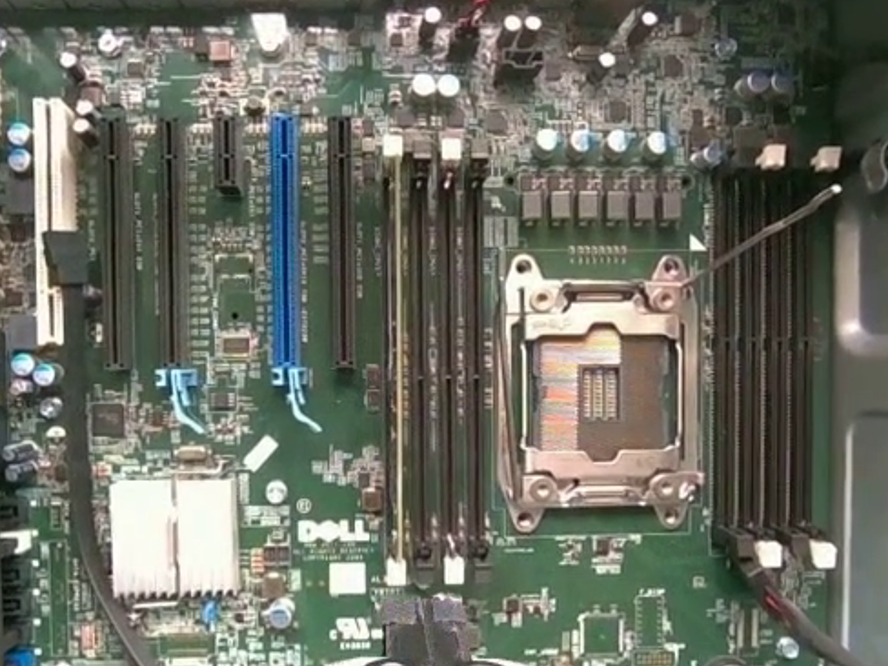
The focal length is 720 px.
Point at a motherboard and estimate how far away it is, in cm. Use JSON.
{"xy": [421, 339], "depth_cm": 26.6}
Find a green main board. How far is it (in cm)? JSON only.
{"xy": [655, 603], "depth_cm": 27.4}
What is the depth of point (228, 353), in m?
0.266
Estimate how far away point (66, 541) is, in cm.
26.7
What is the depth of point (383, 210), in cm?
26.6
